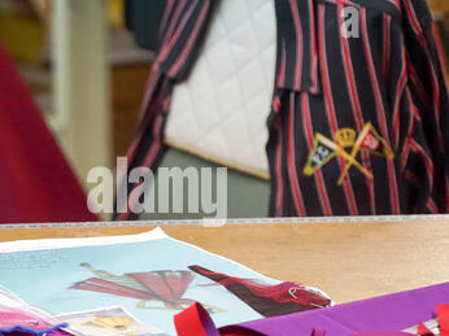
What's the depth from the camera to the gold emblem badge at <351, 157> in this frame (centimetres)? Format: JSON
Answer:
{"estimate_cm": 139.2}
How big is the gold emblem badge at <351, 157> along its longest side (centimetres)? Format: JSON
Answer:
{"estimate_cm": 9.0}
